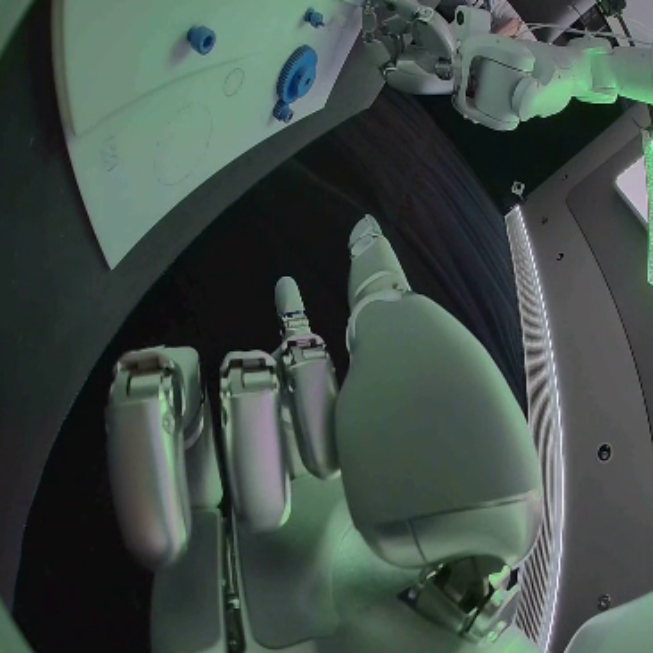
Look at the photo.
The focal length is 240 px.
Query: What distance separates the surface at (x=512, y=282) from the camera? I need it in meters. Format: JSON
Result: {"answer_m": 1.62}
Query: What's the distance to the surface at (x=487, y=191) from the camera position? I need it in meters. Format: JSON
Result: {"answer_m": 2.08}
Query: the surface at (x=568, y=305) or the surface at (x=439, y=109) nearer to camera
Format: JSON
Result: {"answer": "surface at (x=568, y=305)"}
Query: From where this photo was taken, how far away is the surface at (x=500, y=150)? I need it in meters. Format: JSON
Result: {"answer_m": 1.79}
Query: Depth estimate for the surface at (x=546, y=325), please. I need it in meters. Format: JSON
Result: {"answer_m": 1.23}
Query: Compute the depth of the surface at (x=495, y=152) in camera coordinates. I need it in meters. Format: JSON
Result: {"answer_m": 1.83}
